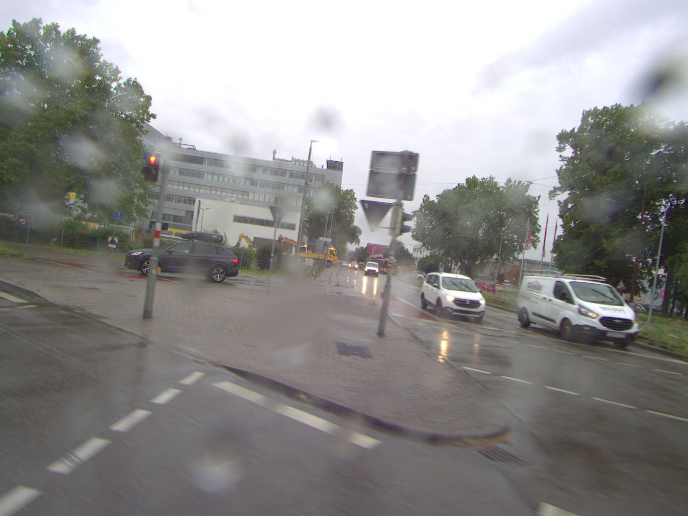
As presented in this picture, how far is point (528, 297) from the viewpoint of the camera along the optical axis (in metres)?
16.2

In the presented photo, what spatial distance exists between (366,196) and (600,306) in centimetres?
813

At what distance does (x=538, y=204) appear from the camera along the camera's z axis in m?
79.0

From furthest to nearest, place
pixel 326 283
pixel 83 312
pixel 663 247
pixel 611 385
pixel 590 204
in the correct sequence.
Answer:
pixel 590 204 > pixel 663 247 > pixel 326 283 > pixel 83 312 > pixel 611 385

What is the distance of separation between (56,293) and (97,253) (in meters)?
21.0

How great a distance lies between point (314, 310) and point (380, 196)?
14.6 feet

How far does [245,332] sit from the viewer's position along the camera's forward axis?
8290 millimetres

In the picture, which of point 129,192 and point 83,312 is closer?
point 83,312

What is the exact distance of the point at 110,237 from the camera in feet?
84.8

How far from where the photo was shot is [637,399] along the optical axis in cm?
678

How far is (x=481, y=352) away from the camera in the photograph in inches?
369

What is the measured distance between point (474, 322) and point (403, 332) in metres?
5.55

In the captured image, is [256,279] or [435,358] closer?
[435,358]

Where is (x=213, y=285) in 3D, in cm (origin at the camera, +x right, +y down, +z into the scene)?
(-533, 108, 1736)

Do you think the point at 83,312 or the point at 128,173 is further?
the point at 128,173

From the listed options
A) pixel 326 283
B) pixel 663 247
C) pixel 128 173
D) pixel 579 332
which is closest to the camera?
pixel 579 332

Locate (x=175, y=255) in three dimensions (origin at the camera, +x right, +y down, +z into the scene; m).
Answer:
(-7.08, -0.11, 17.91)

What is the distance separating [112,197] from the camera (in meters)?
33.6

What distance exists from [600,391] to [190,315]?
26.3 feet

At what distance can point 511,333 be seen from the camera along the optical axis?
44.6 feet

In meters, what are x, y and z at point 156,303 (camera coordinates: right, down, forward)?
(-4.53, 1.07, 10.23)

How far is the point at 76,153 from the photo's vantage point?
101 feet

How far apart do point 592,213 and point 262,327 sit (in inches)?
2009
